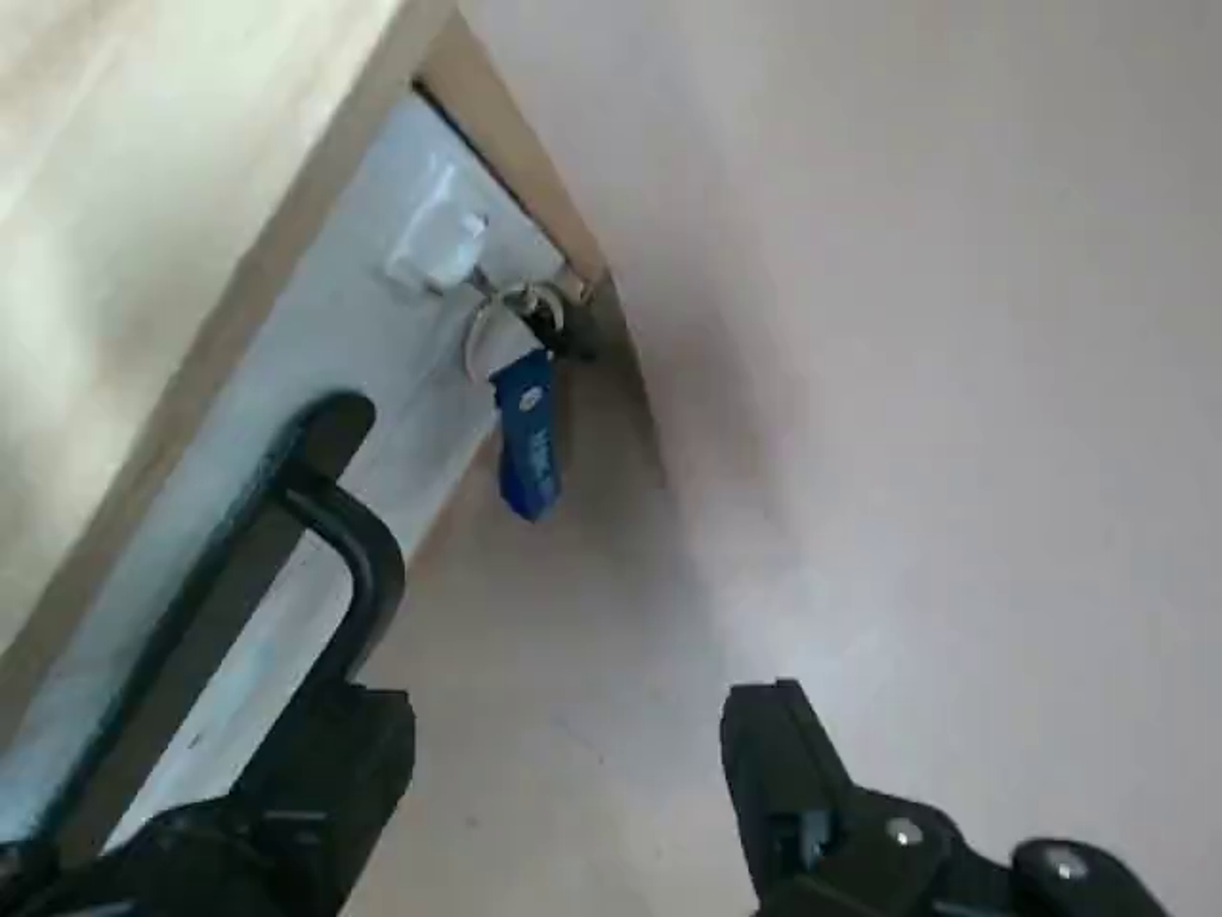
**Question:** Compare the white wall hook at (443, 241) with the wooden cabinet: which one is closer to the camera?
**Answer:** the wooden cabinet

